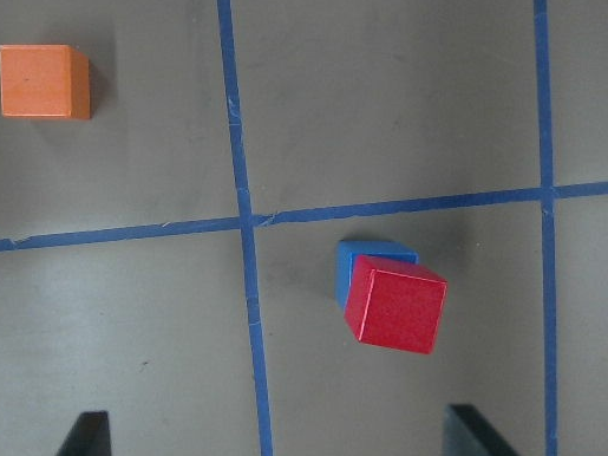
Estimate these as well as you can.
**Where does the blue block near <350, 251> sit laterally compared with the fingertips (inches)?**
Right: 2.9 inches.

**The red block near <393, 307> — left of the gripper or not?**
No.

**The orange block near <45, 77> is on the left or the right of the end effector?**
Left.

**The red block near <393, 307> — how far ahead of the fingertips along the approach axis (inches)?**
Approximately 7.2 inches.

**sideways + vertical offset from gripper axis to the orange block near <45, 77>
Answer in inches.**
Left: 5.6 inches, up: 5.4 inches.

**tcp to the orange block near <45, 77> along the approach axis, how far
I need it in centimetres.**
Approximately 23.0 centimetres.

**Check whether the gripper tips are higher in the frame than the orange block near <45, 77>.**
No.

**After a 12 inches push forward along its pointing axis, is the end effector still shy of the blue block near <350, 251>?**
No.

